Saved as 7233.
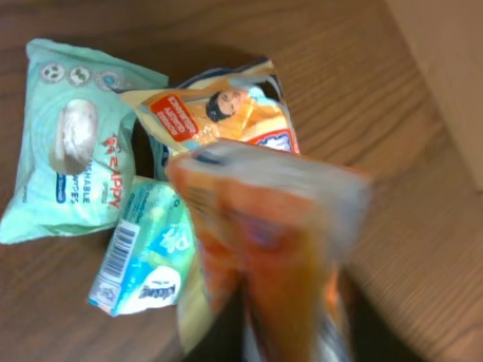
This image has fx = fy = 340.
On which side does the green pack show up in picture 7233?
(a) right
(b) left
b
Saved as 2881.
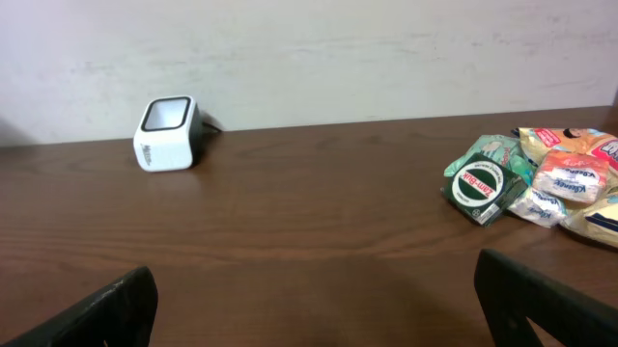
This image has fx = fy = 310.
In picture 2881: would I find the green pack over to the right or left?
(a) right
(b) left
a
